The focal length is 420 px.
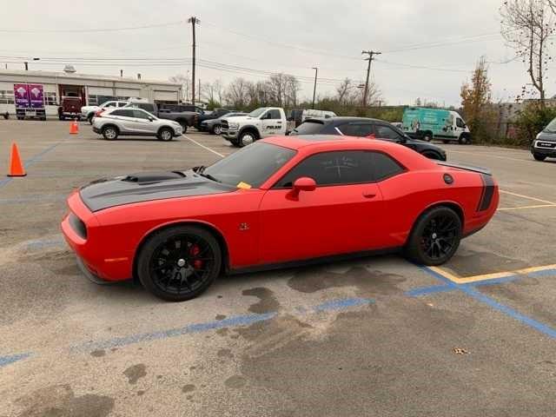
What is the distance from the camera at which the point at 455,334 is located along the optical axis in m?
3.37

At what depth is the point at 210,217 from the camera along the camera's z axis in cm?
363

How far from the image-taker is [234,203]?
148 inches

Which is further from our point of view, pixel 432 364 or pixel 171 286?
pixel 171 286

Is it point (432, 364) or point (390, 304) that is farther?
point (390, 304)

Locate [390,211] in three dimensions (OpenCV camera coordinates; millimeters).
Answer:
(1186, 32, 4410)

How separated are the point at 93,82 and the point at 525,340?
57378 mm

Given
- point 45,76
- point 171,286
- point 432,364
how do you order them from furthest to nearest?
point 45,76, point 171,286, point 432,364

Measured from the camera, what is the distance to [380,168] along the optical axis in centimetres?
452

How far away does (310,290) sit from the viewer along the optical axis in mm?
4059

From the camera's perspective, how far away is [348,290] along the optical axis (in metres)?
4.10

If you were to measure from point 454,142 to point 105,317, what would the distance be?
3300cm

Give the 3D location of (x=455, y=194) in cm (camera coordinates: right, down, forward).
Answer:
(204, -16, 480)

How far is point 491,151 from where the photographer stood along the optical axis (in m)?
24.9

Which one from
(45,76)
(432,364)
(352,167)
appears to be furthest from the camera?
(45,76)

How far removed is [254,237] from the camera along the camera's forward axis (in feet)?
12.6

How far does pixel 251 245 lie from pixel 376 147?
5.98ft

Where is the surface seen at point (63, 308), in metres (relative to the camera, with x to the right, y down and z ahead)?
(-1.81, 0.85, 3.54)

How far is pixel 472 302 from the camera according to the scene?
396 cm

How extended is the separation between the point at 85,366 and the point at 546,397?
2.98m

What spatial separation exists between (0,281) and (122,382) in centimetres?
218

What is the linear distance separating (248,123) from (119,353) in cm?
1577

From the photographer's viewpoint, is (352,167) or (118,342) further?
(352,167)
